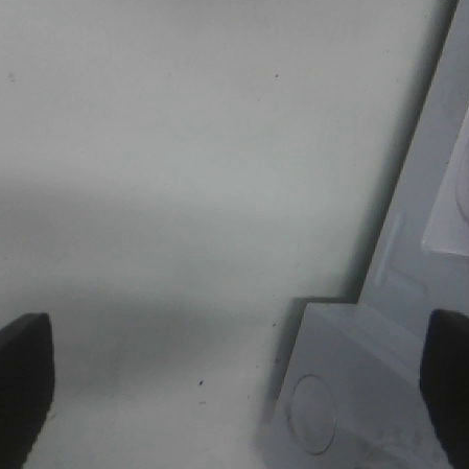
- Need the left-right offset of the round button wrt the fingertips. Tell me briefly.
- About 3.7cm right.
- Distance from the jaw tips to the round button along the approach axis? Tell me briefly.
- The round button: 10.7cm.
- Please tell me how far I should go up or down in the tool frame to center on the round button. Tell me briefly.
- Estimate: 11.4cm down.
